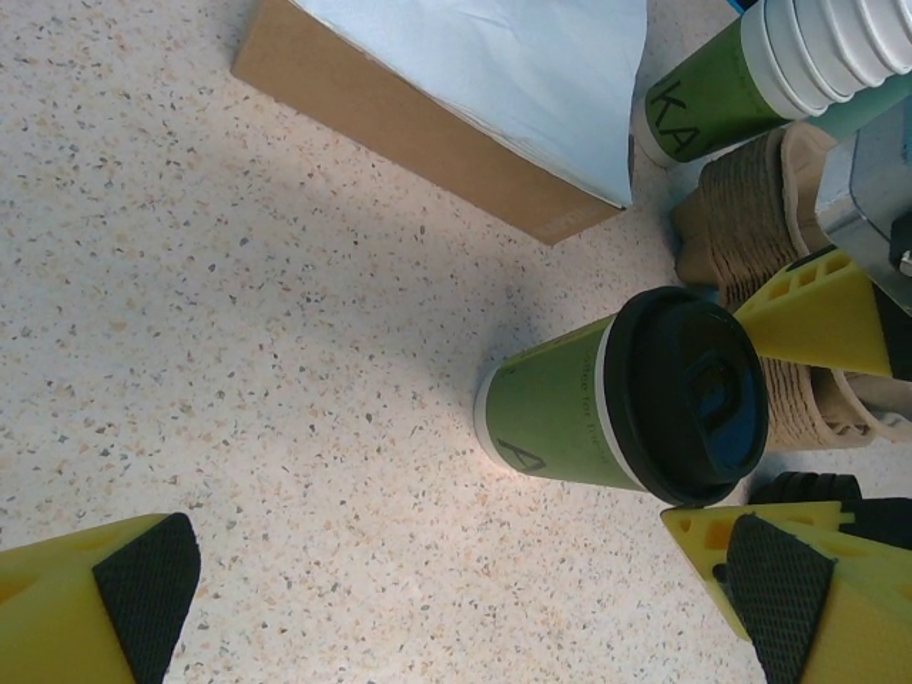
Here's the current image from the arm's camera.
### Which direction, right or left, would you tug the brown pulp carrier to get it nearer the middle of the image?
left

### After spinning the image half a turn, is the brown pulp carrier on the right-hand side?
no

